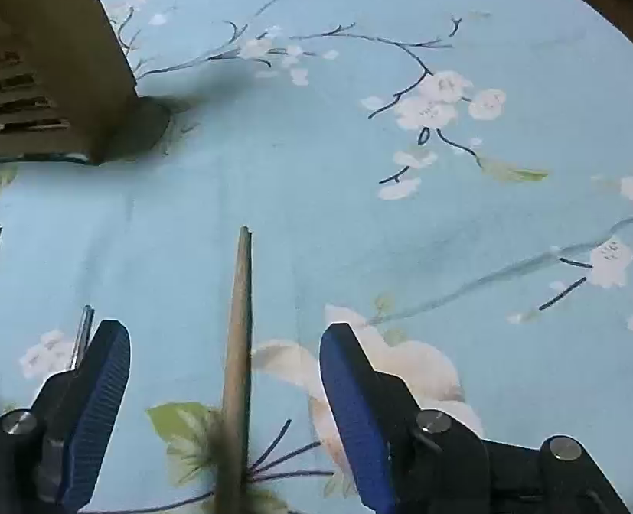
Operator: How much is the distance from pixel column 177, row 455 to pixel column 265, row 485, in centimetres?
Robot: Roughly 3.1 centimetres.
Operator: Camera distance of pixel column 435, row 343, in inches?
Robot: Roughly 5.9 inches from the viewpoint.
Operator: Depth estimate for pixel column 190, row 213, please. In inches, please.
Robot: Close to 7.9 inches.
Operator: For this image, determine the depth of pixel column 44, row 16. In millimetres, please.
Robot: Looks like 181 millimetres.
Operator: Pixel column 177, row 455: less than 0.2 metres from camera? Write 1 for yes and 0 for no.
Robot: 1
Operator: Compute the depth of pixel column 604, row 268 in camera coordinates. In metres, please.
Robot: It's roughly 0.150 metres from the lens.
